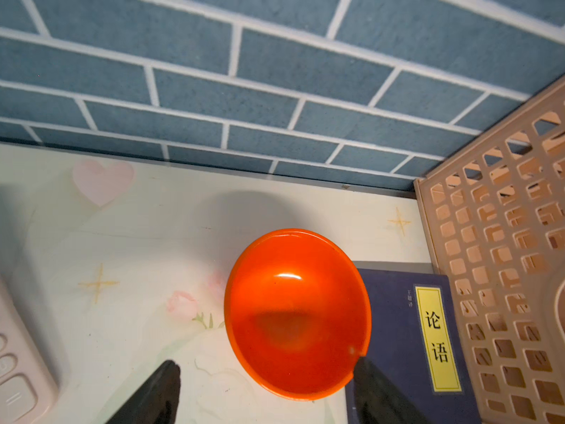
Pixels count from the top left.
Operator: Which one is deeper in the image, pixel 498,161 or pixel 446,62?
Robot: Pixel 498,161
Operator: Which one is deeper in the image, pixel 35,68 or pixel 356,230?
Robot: Pixel 356,230
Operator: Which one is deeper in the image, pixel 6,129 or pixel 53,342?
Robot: Pixel 6,129
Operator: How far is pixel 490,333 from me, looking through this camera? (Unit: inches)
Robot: 8.9 in
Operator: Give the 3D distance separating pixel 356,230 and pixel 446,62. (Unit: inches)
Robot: 6.2 in
